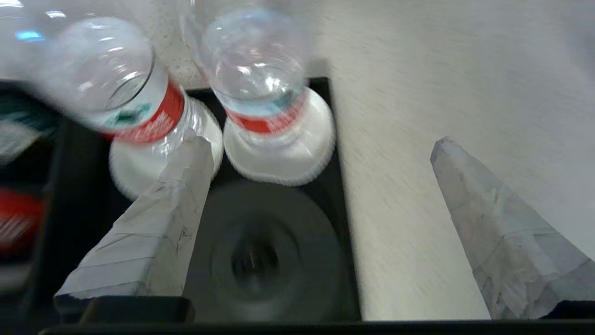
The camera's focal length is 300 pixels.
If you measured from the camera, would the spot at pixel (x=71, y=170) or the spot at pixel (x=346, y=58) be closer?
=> spot at pixel (x=71, y=170)
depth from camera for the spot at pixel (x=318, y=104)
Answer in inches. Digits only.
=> 10.0
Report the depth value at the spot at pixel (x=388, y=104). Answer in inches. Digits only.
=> 10.3
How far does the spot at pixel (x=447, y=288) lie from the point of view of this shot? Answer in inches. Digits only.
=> 8.9
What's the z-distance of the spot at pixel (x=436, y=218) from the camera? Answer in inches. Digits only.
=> 9.4
